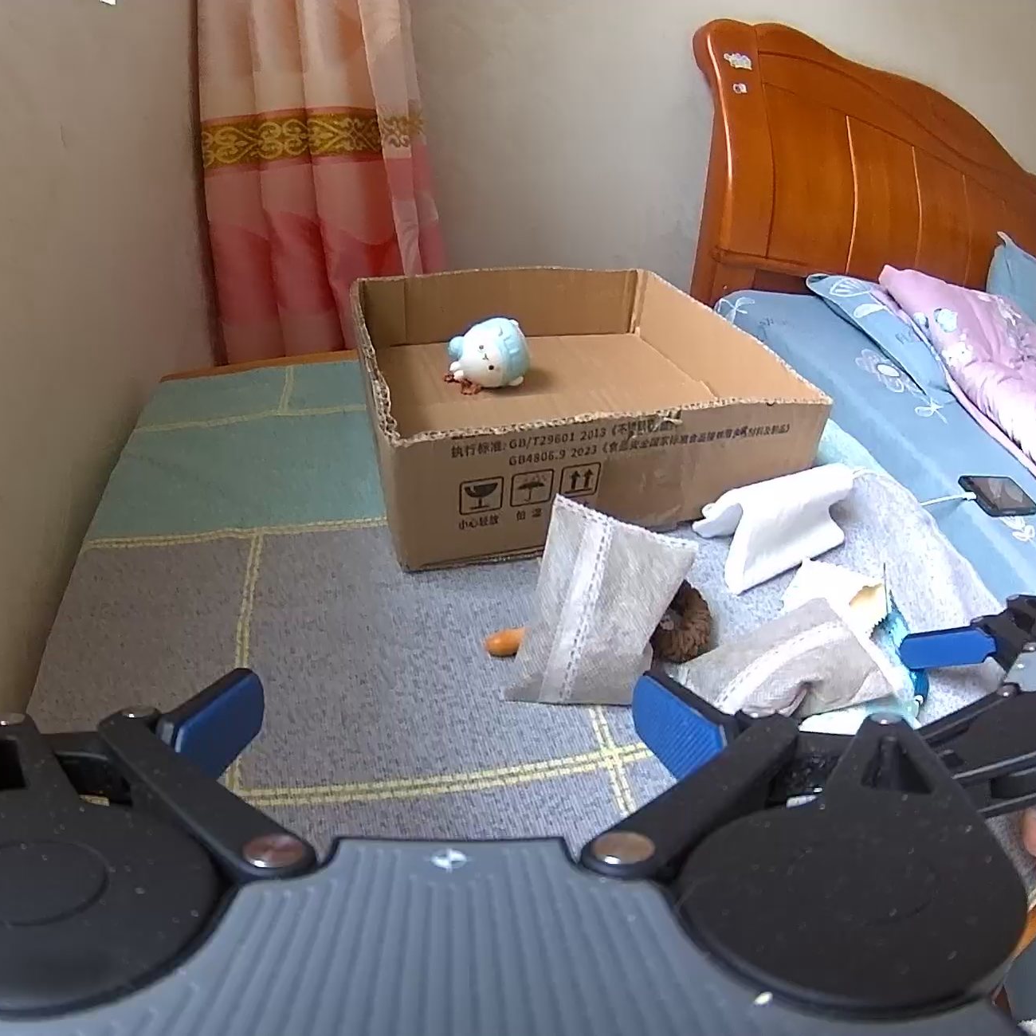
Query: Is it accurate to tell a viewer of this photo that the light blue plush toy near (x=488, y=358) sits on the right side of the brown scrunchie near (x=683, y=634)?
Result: no
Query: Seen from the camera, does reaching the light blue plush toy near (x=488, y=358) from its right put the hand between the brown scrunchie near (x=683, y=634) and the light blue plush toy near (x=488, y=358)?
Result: yes
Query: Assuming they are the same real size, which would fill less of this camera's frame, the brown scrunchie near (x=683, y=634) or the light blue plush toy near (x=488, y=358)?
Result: the light blue plush toy
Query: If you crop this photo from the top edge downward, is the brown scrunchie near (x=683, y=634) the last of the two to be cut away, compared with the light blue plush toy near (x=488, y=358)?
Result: yes
